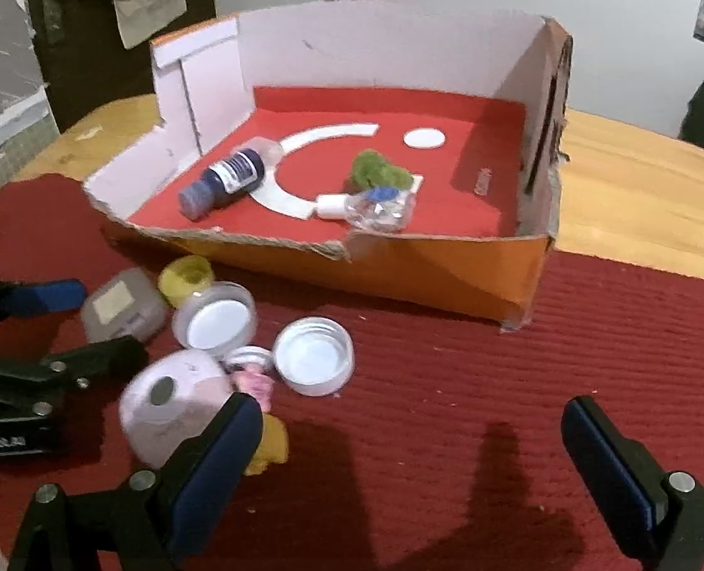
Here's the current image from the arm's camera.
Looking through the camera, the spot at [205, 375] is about 6 inches away.
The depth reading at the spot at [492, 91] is 11 inches.
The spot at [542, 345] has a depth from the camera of 6 inches.
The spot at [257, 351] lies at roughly 6 inches from the camera.
